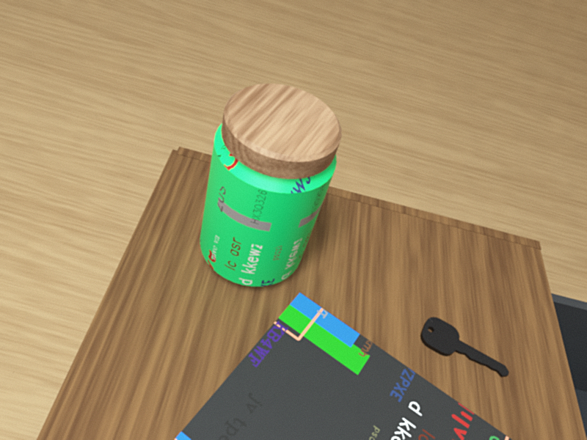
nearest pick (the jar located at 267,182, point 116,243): The jar located at 267,182.
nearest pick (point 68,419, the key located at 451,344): Point 68,419.
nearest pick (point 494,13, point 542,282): Point 542,282.
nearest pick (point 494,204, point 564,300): Point 564,300.
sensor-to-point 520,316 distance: 34.7 centimetres.
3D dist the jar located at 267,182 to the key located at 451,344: 15.5 centimetres.
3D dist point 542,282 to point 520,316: 4.1 centimetres.
